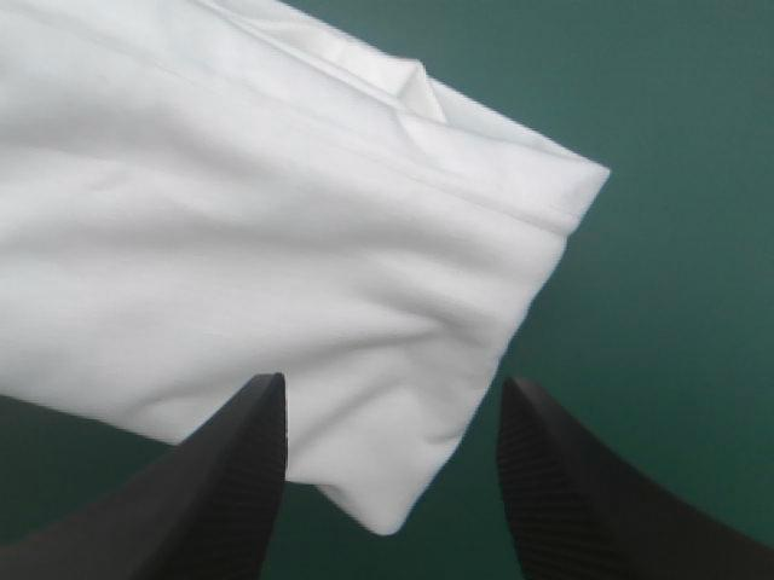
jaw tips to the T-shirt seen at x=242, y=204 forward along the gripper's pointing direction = 0.100m.
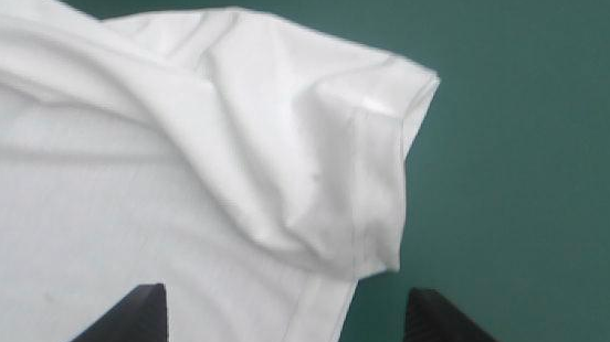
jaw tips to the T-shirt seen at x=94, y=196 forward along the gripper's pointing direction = 0.167m.
